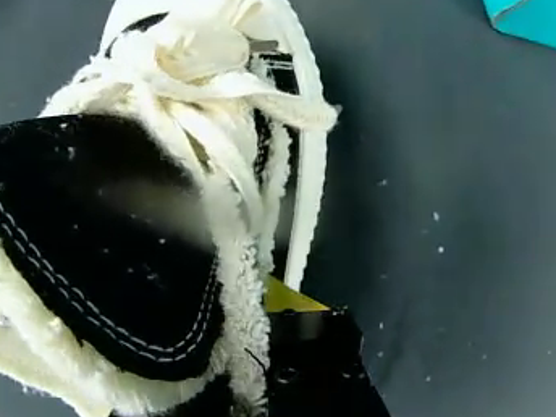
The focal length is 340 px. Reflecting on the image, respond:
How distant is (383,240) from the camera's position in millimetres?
173

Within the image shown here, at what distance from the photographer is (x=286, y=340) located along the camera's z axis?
3.33 inches

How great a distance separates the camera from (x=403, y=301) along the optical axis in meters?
0.176

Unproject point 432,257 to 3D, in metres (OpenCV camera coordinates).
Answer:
(0.086, 0.030, 0.176)

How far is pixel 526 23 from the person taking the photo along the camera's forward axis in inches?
5.99

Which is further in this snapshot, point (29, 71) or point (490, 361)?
point (490, 361)

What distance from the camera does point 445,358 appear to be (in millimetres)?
182

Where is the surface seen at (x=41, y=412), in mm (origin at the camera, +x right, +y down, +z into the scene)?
(-165, 160, 172)

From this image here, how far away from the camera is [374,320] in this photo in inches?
6.93

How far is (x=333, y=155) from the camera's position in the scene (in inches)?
6.65

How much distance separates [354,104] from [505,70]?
113mm

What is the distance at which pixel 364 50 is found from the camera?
166 mm

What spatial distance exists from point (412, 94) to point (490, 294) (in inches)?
5.22

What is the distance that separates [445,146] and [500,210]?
5.7 centimetres

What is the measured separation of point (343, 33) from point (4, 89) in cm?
21.3

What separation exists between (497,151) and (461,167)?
3.0 cm

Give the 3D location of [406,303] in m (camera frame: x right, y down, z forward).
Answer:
(0.071, 0.054, 0.177)

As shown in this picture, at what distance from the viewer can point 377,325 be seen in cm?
17.6

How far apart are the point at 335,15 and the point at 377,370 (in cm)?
20.3

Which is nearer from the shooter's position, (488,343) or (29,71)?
(29,71)
